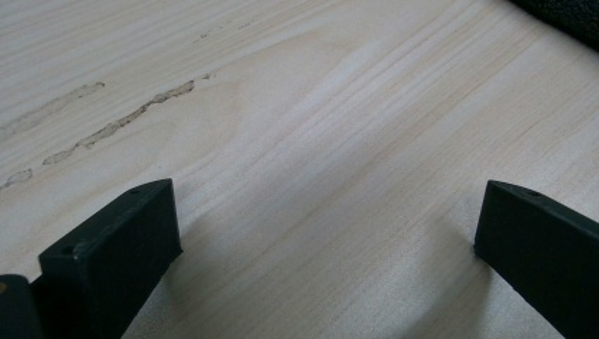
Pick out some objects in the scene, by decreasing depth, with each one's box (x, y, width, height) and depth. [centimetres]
- black textured object: [475, 181, 124, 157], 6.9 cm
- black textured object: [31, 179, 151, 160], 6.3 cm

